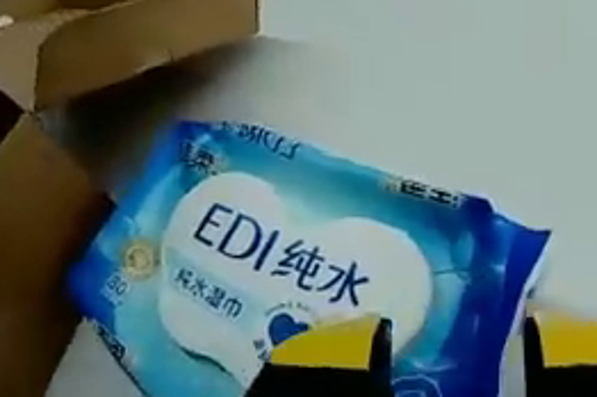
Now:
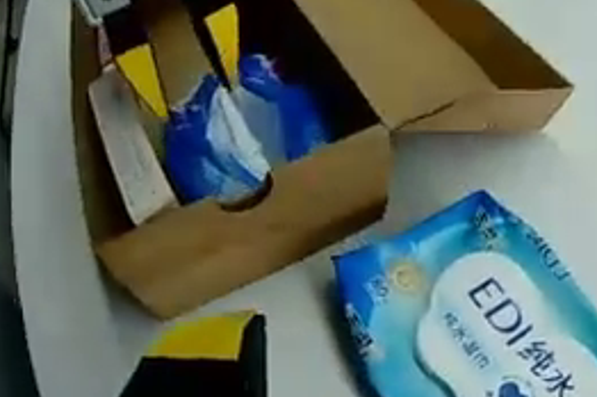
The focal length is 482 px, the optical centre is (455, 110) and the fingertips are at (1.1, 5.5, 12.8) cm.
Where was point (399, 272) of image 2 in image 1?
[131, 256]
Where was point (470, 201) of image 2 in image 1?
[174, 139]
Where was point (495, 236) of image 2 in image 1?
[212, 159]
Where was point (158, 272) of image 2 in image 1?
out of view
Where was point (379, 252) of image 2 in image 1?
[99, 247]
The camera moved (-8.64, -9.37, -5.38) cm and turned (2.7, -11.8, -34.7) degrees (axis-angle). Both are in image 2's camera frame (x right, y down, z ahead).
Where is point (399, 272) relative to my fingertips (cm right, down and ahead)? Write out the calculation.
Same point in image 1: (131, 256)
Lens distortion: too large to triangulate
Depth by eye ≈ 23.9 cm
Right of the camera ≈ -2.9 cm
Down from the camera ≈ 8.4 cm
Offset = (right, down, depth) - fingertips = (-2.9, 8.4, 23.9) - (1.1, 5.5, 12.8) = (-4.0, 2.9, 11.1) cm
Is that point where the fingertips would close? no
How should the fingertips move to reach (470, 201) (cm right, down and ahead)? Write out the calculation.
Same point in image 1: (174, 139)
Lens distortion: too large to triangulate
Depth by eye ≈ 27.1 cm
Right of the camera = (x - centre x) · depth / focal length = (470 - 455) · 27.1 / 482 = 0.8 cm
Down from the camera = (y - centre y) · depth / focal length = (201 - 110) · 27.1 / 482 = 5.1 cm
Offset = (right, down, depth) - fingertips = (0.8, 5.1, 27.1) - (1.1, 5.5, 12.8) = (-0.3, -0.4, 14.3) cm
Is that point where the fingertips would close? no
